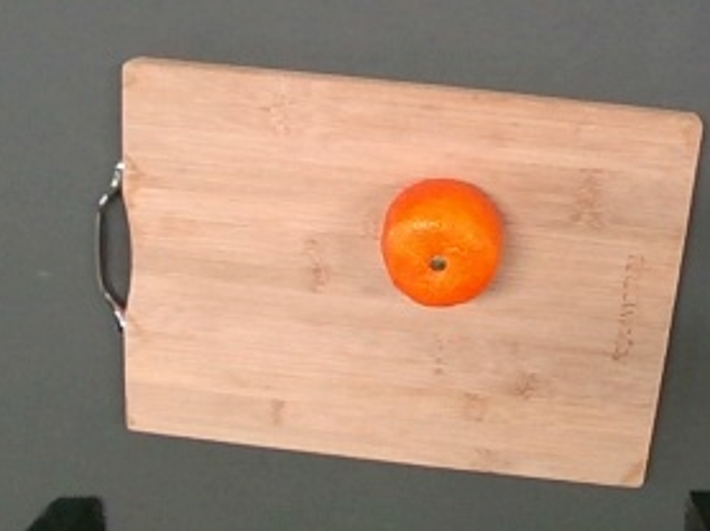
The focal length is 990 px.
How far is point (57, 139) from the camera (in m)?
0.59
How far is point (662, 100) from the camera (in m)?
0.56
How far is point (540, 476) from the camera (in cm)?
62.2
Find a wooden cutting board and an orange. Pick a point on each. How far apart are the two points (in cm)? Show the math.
Wooden cutting board: pixel (269, 328), depth ≈ 60.4 cm
Orange: pixel (440, 231), depth ≈ 52.1 cm
Difference across the image ≈ 12.4 cm
Depth difference = 60.4 - 52.1 = 8.3 cm
Distance = sqrt(difference across the image^2 + depth difference^2) = sqrt(12.4^2 + 8.3^2) = 14.9 cm
